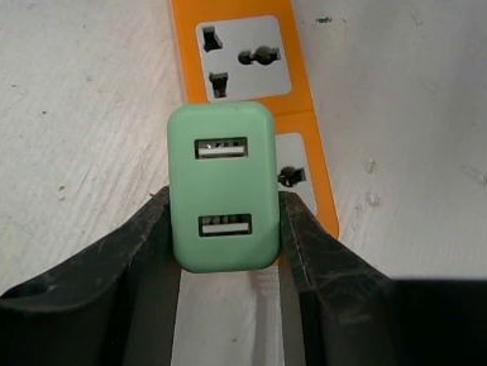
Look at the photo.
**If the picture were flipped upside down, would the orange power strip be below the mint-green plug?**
yes

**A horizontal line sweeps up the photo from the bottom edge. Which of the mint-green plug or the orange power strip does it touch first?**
the mint-green plug

